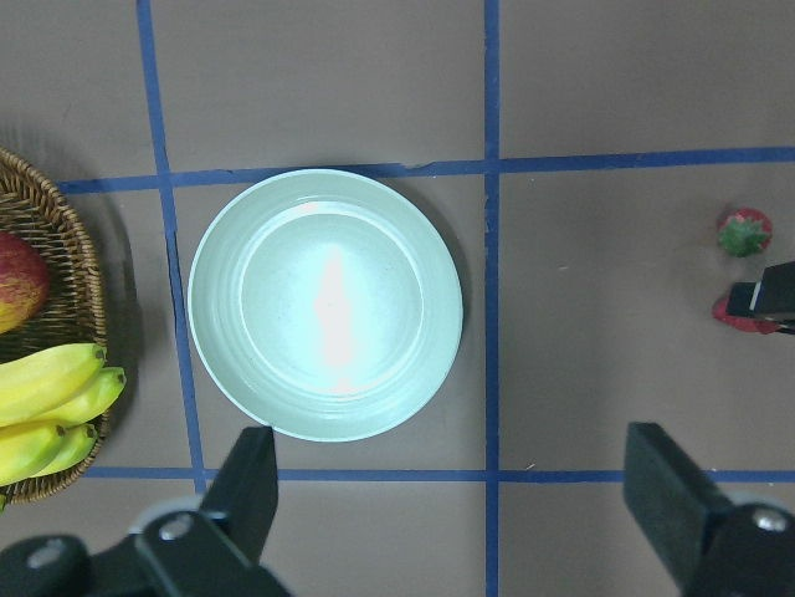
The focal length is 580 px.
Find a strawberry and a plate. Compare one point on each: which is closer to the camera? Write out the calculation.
Strawberry: pixel (747, 229), depth ≈ 37.5 cm
Plate: pixel (324, 289), depth ≈ 42.8 cm
Compare the depths: 37.5 < 42.8
Closer to the camera: strawberry
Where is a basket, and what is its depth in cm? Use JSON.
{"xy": [37, 214], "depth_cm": 43.3}
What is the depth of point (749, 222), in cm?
37.6
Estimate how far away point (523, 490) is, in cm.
45.5
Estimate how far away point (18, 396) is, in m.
0.362
